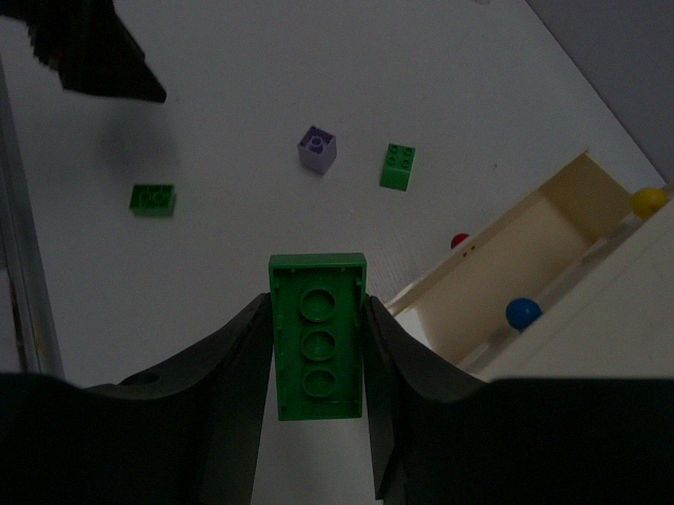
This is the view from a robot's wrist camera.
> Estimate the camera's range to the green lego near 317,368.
14.7 centimetres
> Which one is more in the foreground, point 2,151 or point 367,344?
Point 367,344
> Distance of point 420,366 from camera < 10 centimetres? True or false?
True
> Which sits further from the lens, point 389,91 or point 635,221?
Point 389,91
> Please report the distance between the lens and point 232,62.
54.7 centimetres
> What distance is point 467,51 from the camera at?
53.7 centimetres
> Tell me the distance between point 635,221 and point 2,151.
67.6 centimetres
